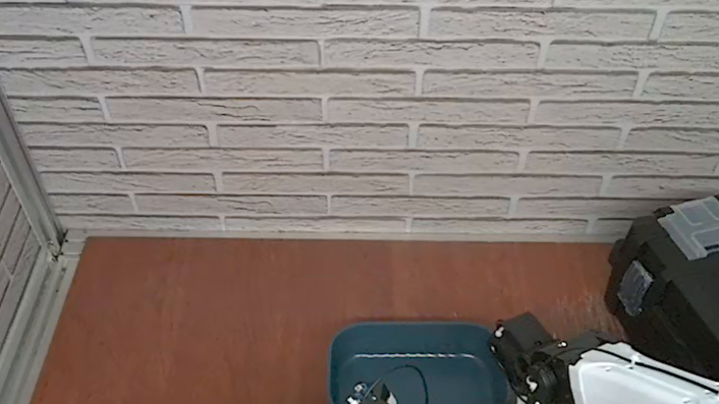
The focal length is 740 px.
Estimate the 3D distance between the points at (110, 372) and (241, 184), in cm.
36.1
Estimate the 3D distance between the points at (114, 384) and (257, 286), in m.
0.263
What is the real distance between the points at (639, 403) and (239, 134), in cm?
73.3
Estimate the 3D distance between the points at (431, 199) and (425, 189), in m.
0.021
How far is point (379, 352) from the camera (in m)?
1.079
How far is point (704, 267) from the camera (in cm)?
97.1
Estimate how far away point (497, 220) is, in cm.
125.2
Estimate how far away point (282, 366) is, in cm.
108.0
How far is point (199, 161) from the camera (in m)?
1.152
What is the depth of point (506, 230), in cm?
125.9
